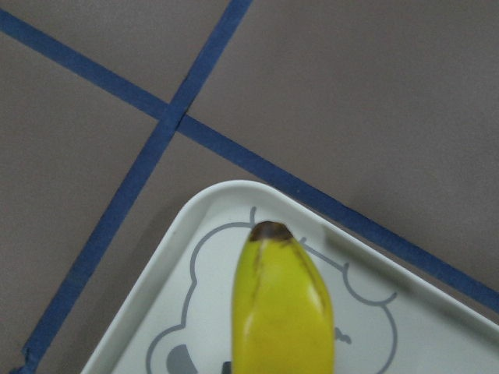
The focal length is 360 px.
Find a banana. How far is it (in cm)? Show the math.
Pixel: (283, 330)
Opposite edges: (232, 297), (329, 297)
Span in the image = 329 − 232 = 97 px
Physical span ≈ 3.4 cm
Distance from the camera = focal length × physical span ÷ span in the image = 360 × 3.4 ÷ 97 = 12.6 cm
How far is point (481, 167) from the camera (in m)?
0.20
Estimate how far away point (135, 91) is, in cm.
18.2
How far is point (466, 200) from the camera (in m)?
0.19
